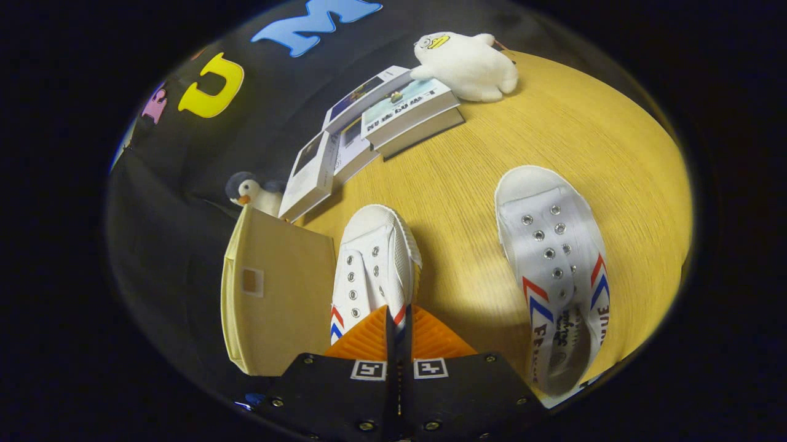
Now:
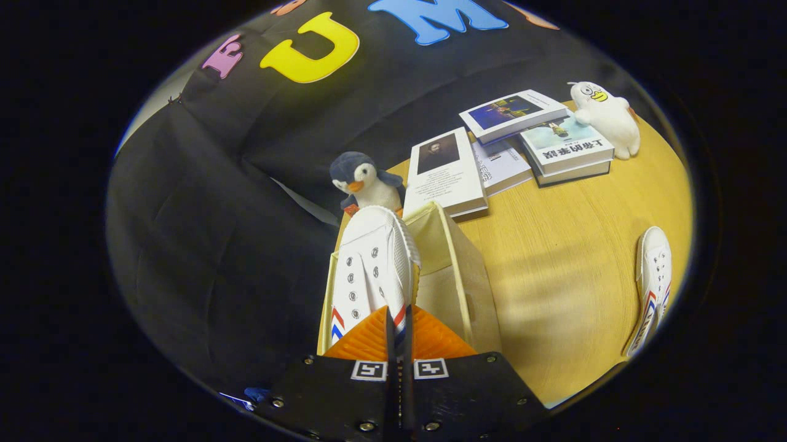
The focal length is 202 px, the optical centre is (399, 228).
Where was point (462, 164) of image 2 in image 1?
[316, 159]
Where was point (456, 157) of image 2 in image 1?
[315, 153]
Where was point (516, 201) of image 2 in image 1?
[363, 181]
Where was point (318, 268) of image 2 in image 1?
hidden
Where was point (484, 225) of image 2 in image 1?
[337, 212]
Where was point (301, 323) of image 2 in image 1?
hidden
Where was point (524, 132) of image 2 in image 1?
[365, 111]
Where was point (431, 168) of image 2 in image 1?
[300, 169]
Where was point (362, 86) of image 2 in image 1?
[255, 108]
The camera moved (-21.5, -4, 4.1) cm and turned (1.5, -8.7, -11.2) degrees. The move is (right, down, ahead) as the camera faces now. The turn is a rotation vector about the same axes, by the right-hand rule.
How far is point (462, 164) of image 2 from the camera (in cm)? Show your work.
In image 1: (316, 159)
Lens distortion: too large to triangulate
Estimated depth ≈ 38.0 cm
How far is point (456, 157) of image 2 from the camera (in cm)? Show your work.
In image 1: (315, 153)
Lens distortion: too large to triangulate
Estimated depth ≈ 40.3 cm
